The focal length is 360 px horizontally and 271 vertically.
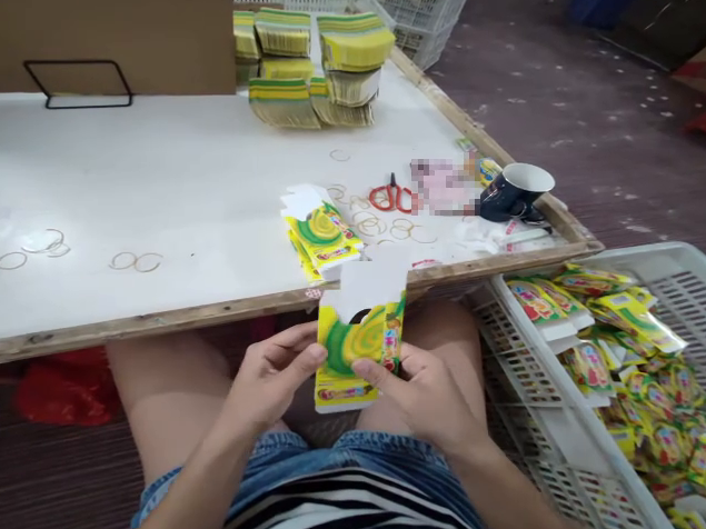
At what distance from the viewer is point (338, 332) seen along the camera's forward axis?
0.297 meters

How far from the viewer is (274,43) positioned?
62.1cm

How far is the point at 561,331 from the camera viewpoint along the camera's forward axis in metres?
0.559

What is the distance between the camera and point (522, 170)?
53.5cm

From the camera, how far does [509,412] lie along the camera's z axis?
65.8 centimetres

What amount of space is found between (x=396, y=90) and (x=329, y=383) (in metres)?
0.790

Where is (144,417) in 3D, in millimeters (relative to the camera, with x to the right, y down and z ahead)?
(-248, 239, 423)

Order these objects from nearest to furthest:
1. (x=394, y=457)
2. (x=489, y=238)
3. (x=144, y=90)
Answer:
(x=394, y=457), (x=489, y=238), (x=144, y=90)

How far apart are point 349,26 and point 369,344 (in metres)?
0.619

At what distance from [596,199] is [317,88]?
162.0cm

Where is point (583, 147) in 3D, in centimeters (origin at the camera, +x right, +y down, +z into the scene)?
(119.8, -81.7, 192.8)

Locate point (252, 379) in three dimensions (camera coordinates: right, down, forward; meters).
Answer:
(-0.080, 0.119, 0.285)

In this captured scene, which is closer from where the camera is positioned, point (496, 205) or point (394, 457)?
point (394, 457)

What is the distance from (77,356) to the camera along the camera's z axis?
813 millimetres

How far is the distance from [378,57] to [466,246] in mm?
396

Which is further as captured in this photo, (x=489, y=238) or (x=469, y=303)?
(x=469, y=303)

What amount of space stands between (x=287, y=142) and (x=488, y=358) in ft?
2.014

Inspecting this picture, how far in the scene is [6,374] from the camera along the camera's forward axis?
0.841 metres

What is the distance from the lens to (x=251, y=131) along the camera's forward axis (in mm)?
613

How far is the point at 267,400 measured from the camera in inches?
10.85

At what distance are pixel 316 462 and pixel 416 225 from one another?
1.362ft

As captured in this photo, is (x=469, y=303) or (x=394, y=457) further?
(x=469, y=303)

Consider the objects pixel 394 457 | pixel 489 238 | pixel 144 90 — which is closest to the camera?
pixel 394 457
